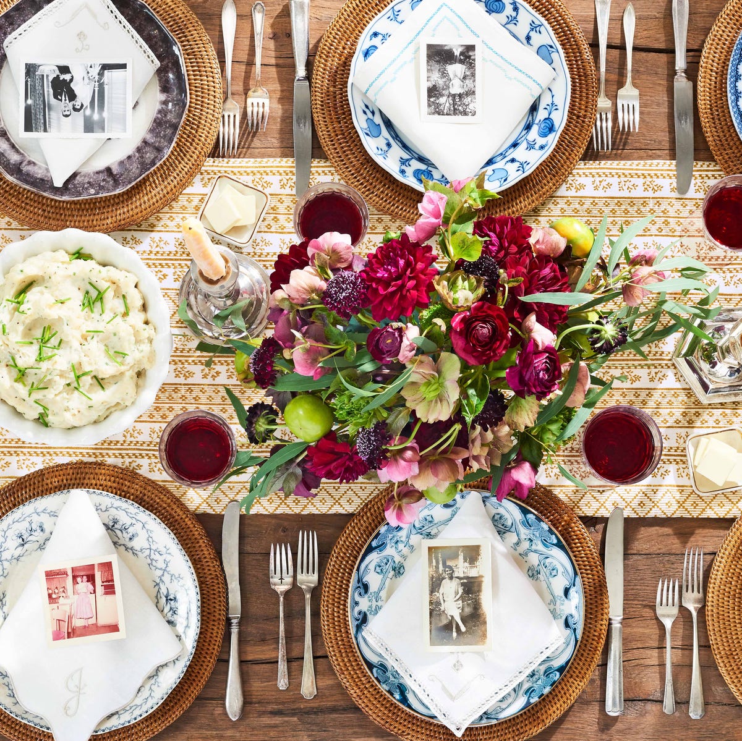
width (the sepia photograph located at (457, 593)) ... 72 mm
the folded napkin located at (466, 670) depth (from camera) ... 1133 mm
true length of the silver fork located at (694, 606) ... 191 mm
